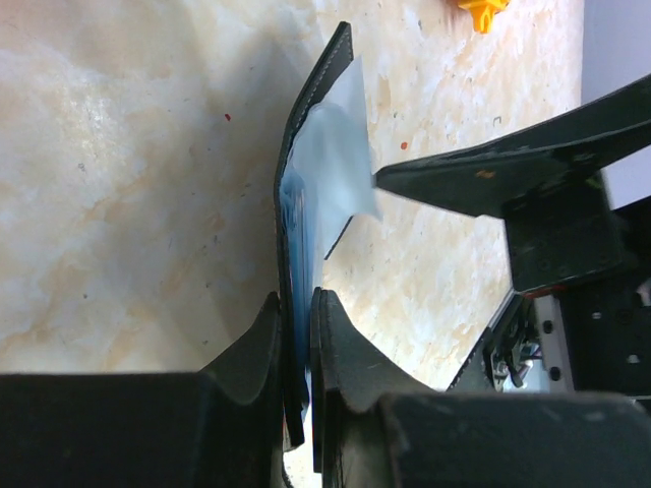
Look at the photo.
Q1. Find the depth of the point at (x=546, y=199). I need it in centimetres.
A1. 19.7 centimeters.

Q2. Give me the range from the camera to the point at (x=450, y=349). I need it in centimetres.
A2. 39.6 centimeters.

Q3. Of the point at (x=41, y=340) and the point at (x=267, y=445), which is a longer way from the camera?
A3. The point at (x=41, y=340).

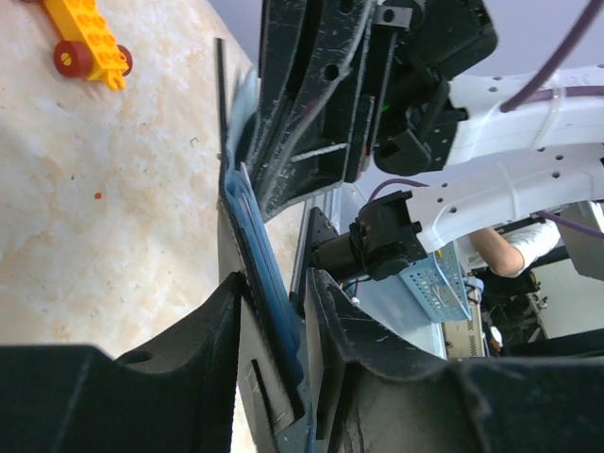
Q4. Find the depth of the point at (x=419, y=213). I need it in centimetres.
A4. 47.2 centimeters.

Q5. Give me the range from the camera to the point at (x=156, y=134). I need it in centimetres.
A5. 38.2 centimeters.

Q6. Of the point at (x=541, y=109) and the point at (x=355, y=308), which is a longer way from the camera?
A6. The point at (x=541, y=109).

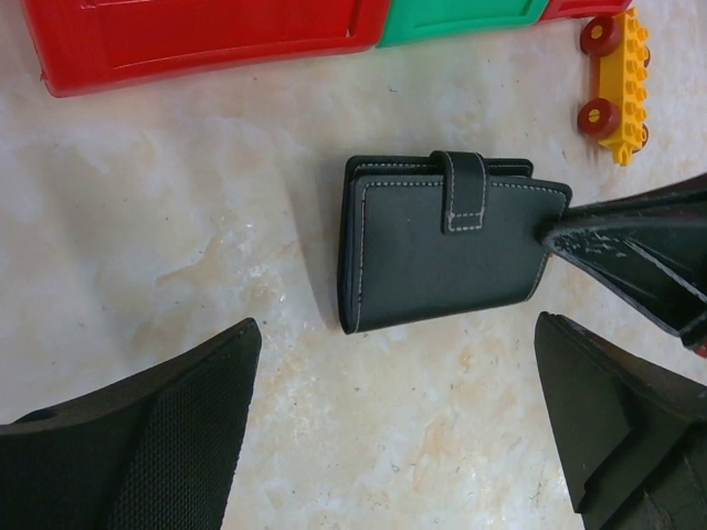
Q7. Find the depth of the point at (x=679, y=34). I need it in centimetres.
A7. 45.6 centimeters.

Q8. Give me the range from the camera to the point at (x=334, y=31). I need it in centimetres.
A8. 18.3 centimeters.

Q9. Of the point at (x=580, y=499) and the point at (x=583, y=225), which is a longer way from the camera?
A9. The point at (x=583, y=225).

